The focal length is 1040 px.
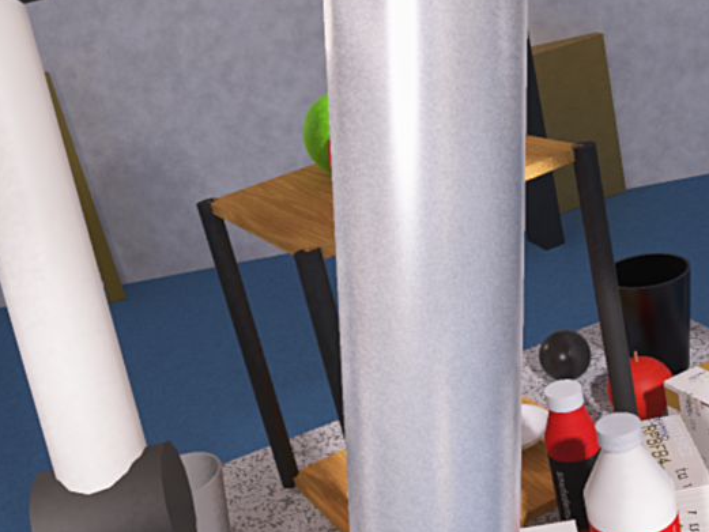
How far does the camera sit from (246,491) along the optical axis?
1.07 meters

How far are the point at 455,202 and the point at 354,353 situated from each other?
8.3cm

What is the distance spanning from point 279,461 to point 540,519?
279 millimetres

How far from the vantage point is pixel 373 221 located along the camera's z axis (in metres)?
0.41

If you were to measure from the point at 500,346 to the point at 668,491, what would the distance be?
12.81 inches

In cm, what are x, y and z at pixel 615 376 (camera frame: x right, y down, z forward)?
(23.1, 9.7, 91.1)

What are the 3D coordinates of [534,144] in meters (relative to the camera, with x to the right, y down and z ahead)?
(0.153, -0.103, 0.884)

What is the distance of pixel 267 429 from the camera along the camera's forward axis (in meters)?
1.04

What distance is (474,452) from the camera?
1.452ft

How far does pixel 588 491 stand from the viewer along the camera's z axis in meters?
0.71

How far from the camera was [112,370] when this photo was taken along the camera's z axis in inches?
27.10

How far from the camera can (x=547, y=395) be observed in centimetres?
83.3

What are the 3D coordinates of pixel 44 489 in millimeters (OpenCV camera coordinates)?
(-205, 148, 688)

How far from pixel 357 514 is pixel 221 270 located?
0.53 m

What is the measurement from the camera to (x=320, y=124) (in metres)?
0.89

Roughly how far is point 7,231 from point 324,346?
0.792 ft

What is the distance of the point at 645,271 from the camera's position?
3.663ft
